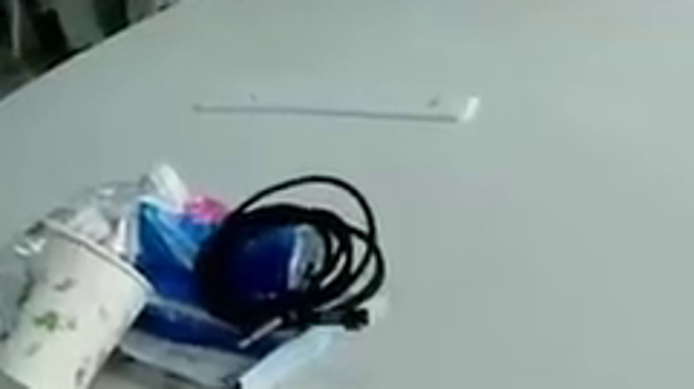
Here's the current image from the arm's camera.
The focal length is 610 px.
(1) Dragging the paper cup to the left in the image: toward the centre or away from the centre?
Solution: away from the centre
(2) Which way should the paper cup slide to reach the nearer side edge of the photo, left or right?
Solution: left
